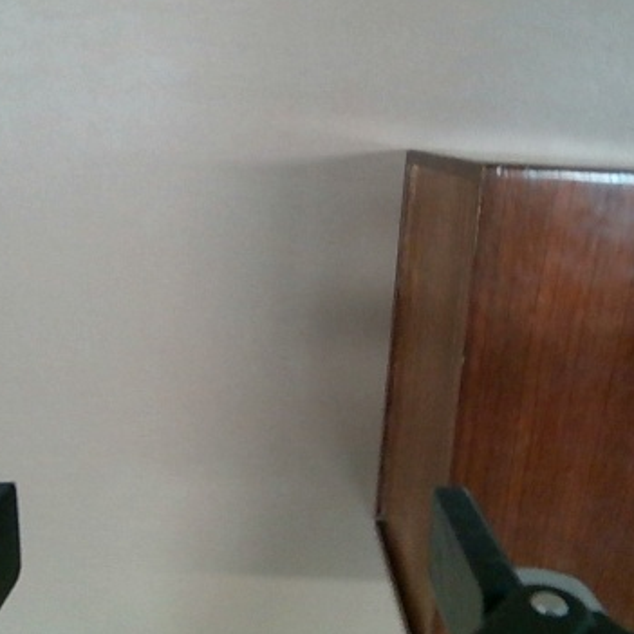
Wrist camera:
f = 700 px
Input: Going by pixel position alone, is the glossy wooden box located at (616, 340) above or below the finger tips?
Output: above
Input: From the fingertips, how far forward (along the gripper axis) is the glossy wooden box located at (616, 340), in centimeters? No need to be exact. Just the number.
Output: 24
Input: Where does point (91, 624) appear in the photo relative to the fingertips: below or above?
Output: below
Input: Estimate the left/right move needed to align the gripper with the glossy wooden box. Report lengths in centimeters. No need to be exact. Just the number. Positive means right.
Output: +21
